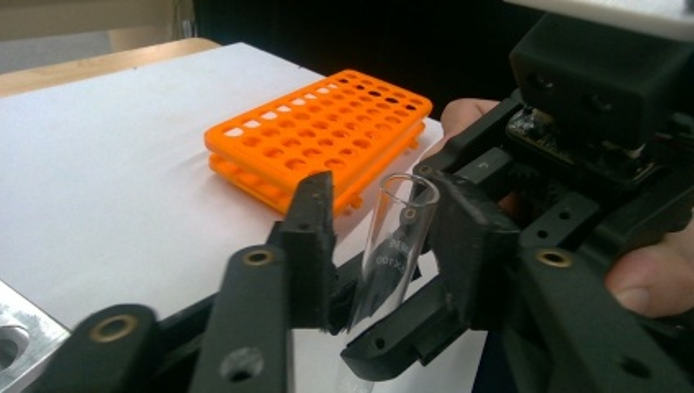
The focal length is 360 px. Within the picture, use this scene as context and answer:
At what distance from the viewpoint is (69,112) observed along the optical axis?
0.360 meters

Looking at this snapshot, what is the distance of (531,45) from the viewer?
0.344 ft

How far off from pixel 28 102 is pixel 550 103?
0.467 meters

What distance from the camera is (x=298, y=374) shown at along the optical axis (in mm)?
203

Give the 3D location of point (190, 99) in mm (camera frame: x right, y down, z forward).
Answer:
(-187, -117, 424)

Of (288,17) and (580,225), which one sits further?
(288,17)

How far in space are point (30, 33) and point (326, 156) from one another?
1.590 m

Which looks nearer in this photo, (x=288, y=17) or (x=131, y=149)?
(x=131, y=149)

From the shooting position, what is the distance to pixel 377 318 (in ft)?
0.345

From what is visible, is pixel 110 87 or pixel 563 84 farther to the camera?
pixel 110 87

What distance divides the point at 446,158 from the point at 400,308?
0.064 metres

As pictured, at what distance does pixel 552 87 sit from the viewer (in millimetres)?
106

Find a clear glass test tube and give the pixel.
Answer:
(396, 246)

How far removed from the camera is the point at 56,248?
0.780 feet

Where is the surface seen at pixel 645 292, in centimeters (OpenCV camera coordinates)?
(8.7, 2.8, 10.3)

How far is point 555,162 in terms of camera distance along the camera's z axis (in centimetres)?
11.9

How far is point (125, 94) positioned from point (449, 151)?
410mm

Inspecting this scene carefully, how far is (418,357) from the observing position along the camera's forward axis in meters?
0.101
